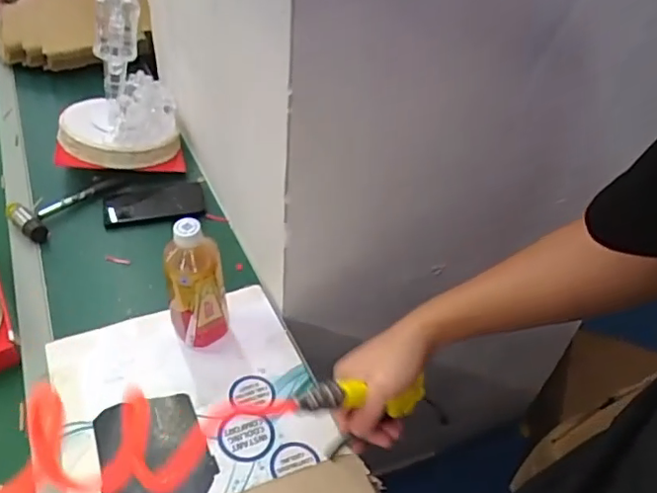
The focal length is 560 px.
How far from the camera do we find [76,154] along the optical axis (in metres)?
0.917

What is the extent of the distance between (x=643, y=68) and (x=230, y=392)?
614mm

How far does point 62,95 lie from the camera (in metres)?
1.203

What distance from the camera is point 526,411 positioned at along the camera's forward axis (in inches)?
53.74

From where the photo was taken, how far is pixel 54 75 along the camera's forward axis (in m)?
1.223

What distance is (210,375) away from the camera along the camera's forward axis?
67.7cm

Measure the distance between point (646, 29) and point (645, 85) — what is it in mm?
80

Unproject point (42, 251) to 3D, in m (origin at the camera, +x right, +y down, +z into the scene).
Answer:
(-0.446, 0.007, 0.819)

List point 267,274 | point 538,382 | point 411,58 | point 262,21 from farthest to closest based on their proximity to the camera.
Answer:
1. point 538,382
2. point 267,274
3. point 411,58
4. point 262,21

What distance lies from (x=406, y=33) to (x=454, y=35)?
0.071 m

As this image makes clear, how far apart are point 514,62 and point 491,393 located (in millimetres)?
707

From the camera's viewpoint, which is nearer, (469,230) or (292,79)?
(292,79)

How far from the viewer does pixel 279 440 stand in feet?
2.047

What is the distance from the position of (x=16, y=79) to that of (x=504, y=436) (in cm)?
142.3

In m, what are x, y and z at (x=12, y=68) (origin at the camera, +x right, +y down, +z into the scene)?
(-0.737, -0.416, 1.235)

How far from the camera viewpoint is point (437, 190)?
81.9 cm

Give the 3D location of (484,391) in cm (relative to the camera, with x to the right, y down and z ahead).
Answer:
(29.9, 28.9, 115.6)

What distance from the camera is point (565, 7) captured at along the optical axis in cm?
64.0

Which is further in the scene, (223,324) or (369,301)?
(369,301)

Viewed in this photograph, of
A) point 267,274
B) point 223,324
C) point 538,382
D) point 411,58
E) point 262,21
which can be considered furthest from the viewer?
point 538,382

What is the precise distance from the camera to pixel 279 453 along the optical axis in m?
0.613

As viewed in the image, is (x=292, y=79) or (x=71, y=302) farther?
(x=71, y=302)

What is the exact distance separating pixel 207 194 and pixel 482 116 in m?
0.458
